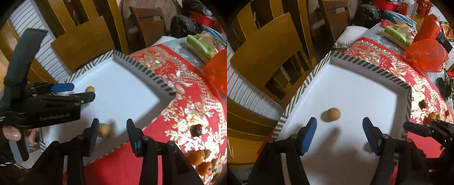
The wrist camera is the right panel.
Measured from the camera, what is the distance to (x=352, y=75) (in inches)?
8.23

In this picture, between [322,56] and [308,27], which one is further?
[322,56]

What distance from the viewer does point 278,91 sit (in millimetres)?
528

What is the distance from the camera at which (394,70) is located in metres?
0.232

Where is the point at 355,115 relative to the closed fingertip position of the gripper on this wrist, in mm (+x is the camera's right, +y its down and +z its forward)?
(30, 5, 37)

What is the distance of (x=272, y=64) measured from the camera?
0.336 meters

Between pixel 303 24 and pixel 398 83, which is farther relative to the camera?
pixel 303 24

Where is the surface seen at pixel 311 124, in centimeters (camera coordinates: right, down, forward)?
(-3.5, 3.5, 9.8)

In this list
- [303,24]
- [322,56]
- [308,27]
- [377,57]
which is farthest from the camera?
[322,56]

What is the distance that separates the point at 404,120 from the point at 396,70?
0.546ft

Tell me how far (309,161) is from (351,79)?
0.660ft

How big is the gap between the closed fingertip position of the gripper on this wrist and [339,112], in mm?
22

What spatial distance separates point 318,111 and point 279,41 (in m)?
0.438

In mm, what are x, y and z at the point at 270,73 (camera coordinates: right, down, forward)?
(-373, -119, 345)

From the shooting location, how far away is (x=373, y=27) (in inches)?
16.06

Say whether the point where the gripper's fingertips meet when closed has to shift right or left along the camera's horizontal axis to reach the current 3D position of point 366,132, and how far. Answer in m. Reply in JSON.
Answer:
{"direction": "right", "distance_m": 0.033}

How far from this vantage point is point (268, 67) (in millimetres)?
321

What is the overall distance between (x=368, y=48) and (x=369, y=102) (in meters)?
0.205

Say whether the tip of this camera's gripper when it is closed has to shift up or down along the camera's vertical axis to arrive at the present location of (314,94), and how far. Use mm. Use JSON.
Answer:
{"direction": "up", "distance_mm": 38}

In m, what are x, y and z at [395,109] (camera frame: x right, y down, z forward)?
(0.134, 0.032, 0.176)

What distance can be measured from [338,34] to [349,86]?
0.637 metres

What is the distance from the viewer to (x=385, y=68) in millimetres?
230

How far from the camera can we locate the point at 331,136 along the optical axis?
0.150 m

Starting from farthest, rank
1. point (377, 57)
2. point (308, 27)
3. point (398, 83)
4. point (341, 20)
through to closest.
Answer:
1. point (341, 20)
2. point (308, 27)
3. point (377, 57)
4. point (398, 83)

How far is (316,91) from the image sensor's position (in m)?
0.187

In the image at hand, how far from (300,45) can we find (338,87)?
449 millimetres

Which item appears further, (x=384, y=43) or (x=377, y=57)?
(x=384, y=43)
